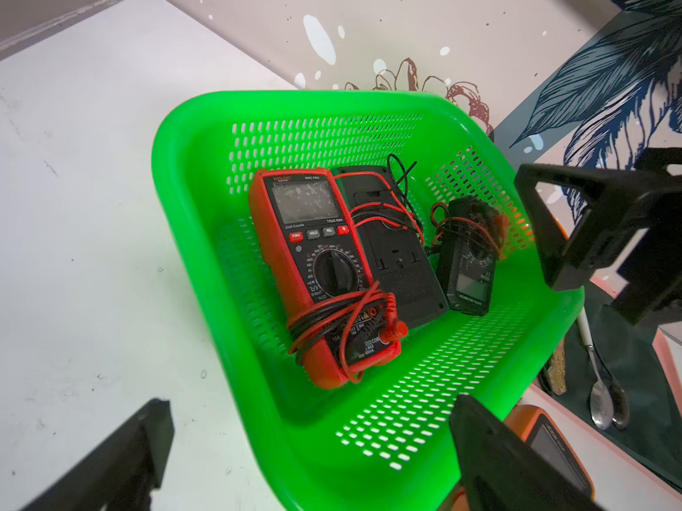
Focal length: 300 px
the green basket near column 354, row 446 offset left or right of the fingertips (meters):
right: 0.03
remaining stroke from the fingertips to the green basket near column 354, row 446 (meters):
0.05
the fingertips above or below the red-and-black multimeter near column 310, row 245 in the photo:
below
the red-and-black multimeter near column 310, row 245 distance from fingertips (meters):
0.15
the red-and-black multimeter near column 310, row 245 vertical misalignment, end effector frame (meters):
down: 0.02
